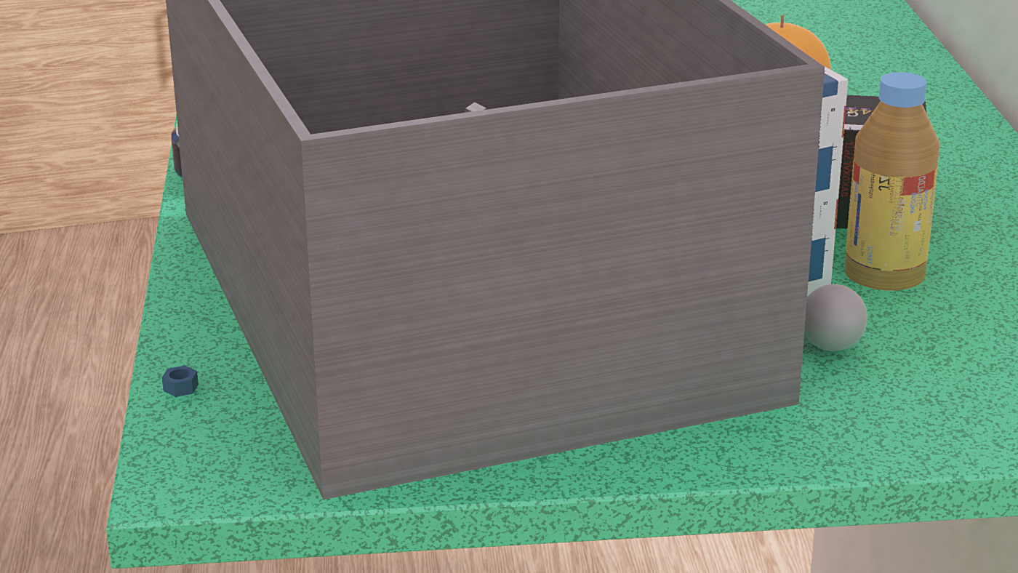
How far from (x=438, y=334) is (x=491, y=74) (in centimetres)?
42.8

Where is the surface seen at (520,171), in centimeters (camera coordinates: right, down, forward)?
(0.6, -6.2, 101.4)

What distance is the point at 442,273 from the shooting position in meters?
1.025

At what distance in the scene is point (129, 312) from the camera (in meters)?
3.123

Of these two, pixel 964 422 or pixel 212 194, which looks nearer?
pixel 964 422

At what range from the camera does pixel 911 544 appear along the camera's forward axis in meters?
1.913

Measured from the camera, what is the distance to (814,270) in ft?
4.124

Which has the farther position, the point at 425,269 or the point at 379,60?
the point at 379,60

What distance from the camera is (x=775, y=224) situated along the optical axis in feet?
3.566

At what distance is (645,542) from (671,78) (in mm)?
1385

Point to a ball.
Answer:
(835,318)

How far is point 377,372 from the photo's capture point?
1039 mm

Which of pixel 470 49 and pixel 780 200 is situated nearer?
pixel 780 200

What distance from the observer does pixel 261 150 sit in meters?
1.070

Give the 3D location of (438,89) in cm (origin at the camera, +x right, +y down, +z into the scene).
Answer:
(-5.3, -14.8, 141.6)

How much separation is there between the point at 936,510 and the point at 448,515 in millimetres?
283

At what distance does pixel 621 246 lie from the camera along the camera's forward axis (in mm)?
1057

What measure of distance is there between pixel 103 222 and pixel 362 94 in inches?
83.52
